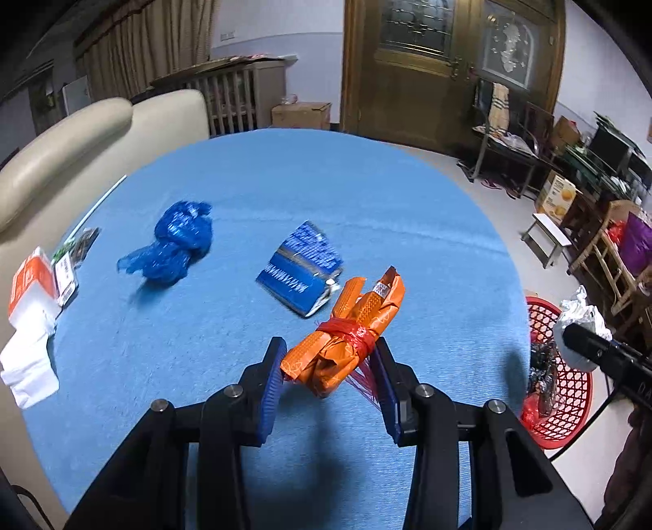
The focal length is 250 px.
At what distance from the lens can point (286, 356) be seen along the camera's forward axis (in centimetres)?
10.2

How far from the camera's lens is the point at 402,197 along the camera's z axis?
369mm

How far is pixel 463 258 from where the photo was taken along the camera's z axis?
28.3cm

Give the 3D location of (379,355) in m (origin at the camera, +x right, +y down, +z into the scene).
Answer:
(0.024, 0.032, 0.100)

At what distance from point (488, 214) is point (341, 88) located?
177.2cm

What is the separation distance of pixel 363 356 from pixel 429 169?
48.5 cm

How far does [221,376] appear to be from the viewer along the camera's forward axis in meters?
0.185

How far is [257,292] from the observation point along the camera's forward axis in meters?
0.243

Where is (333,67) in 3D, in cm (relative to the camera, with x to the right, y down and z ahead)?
(9.6, -201.3, 173.9)

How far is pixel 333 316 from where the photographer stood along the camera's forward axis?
0.401ft

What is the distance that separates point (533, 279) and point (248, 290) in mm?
1571

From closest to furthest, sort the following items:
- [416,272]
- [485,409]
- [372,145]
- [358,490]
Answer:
[485,409] < [358,490] < [416,272] < [372,145]

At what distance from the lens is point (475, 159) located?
2.120 meters

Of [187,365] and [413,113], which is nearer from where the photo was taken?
[187,365]

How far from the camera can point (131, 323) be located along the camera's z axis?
210 millimetres

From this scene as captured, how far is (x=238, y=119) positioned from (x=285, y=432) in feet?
7.356

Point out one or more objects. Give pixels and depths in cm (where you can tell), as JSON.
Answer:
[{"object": "orange-and-white carton", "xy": [31, 281]}, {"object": "blue packet", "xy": [301, 269], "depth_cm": 23.3}, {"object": "blue table", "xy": [366, 195], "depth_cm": 36.7}]

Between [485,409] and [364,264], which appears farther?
[364,264]
